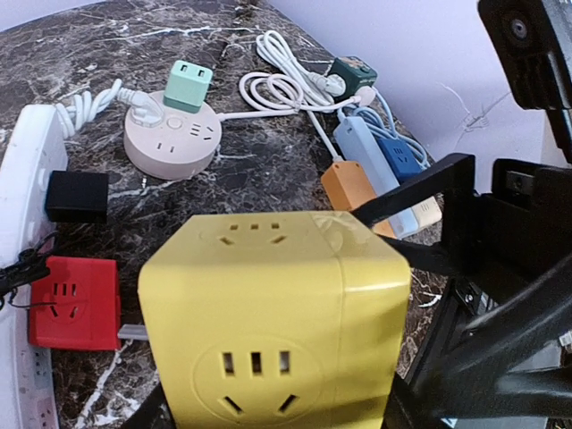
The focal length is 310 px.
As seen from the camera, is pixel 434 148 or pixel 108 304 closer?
pixel 108 304

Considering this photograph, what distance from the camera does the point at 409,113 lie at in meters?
0.604

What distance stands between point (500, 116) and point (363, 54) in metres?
0.324

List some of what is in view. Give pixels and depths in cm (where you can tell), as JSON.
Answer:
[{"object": "green plug", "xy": [189, 85], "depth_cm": 26.7}, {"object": "round pink socket", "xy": [172, 142], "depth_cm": 27.4}, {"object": "metal prong", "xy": [130, 333]}, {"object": "red cube socket", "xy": [74, 301], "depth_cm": 15.5}, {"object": "black adapter", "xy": [76, 196], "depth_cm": 19.4}, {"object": "yellow cube socket", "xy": [269, 313], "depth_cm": 6.0}]

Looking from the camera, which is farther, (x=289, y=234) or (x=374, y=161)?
(x=374, y=161)

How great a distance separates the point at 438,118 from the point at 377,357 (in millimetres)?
643

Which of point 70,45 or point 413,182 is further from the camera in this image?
point 70,45

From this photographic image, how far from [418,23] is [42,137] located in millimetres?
635

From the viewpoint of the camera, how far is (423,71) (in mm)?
535

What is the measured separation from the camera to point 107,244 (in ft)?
0.769

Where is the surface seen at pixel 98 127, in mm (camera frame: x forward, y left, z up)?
(276, 189, 93)

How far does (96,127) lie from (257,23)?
38.9 centimetres

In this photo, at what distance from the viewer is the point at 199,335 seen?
6.0 cm

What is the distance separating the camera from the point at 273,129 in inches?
15.09

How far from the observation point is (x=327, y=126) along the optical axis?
1.433 feet

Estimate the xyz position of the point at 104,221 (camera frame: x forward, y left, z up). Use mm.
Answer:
(211, 134, -4)

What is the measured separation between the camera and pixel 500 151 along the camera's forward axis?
52.1cm

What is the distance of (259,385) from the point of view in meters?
0.064
